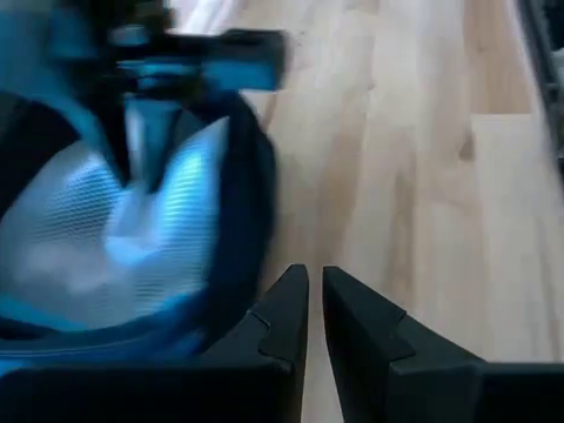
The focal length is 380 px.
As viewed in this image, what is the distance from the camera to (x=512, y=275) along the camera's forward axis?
239 millimetres

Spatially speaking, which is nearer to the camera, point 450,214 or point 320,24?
point 450,214

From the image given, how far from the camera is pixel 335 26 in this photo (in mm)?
454

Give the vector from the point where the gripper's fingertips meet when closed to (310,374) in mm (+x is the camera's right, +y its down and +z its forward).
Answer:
(8, 78, 118)

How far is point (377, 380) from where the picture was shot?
6.1 cm

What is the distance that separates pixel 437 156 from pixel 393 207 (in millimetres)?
62

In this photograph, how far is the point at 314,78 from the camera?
1.312 feet

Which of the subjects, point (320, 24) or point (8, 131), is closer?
point (8, 131)

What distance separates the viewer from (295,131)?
35.6cm

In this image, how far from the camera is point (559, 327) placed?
216mm

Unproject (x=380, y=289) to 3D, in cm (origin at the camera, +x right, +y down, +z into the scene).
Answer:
(6.4, 5.1, 25.0)

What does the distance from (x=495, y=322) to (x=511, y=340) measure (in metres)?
0.01

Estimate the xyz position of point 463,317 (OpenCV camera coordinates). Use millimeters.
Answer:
(110, 64, 229)

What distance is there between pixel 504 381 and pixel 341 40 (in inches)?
17.87

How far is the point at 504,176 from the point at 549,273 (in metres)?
0.08

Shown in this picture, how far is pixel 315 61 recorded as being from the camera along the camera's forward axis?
41.8 centimetres

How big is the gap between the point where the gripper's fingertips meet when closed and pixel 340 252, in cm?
16.6

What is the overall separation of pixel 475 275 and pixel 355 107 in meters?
0.19

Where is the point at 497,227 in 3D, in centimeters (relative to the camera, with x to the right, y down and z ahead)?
(14.7, 1.1, 25.9)

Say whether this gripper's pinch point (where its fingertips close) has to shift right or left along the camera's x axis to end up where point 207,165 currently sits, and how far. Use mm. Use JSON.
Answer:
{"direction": "left", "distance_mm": 54}

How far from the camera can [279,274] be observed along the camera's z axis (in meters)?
0.27

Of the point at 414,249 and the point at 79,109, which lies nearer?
the point at 79,109

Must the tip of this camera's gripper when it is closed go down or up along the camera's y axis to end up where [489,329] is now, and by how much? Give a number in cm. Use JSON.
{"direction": "down", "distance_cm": 4.9}

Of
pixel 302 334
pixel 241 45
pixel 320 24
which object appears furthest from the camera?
pixel 320 24

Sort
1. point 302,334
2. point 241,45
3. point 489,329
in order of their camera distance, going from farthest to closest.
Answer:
1. point 489,329
2. point 241,45
3. point 302,334

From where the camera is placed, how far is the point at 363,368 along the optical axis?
6.7 centimetres

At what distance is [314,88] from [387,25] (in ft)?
0.43
